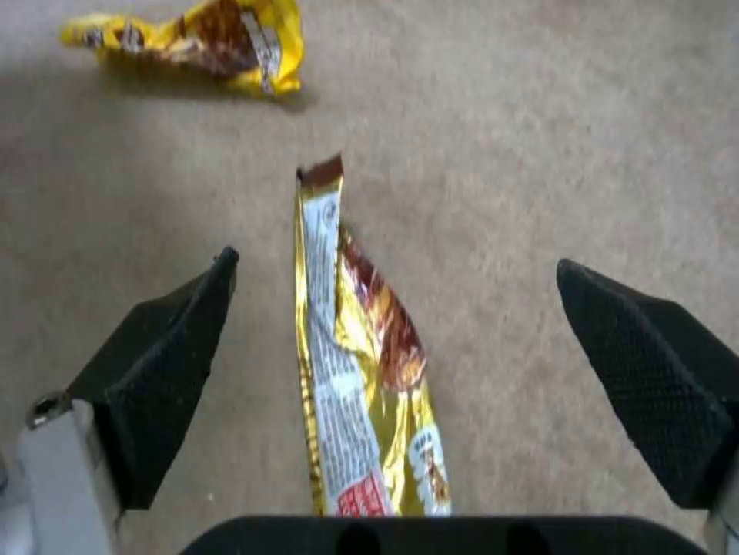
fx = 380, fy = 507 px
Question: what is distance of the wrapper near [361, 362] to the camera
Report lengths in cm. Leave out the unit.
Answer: 21.9

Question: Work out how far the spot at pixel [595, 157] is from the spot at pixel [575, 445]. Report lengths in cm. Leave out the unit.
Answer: 20.5

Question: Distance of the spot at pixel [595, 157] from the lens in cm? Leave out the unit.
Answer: 33.1

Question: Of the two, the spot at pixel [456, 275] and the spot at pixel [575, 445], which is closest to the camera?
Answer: spot at pixel [575, 445]

